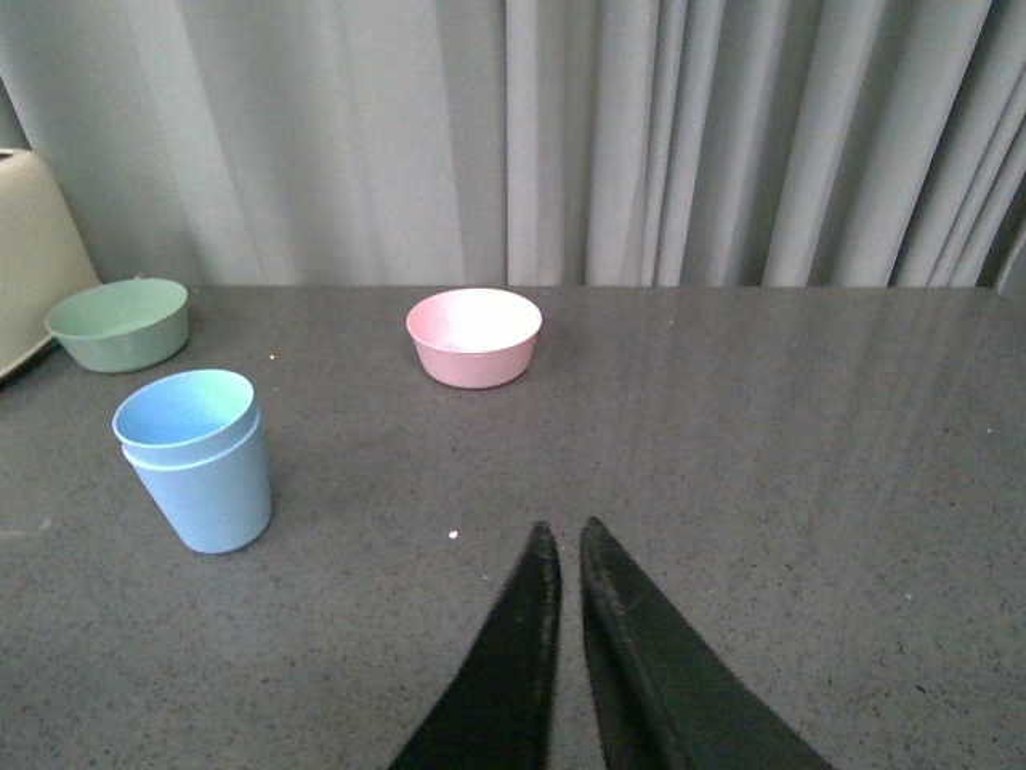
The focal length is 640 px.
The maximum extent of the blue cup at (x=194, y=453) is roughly 11.4 centimeters.
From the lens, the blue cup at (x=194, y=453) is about 34.7 centimeters away.
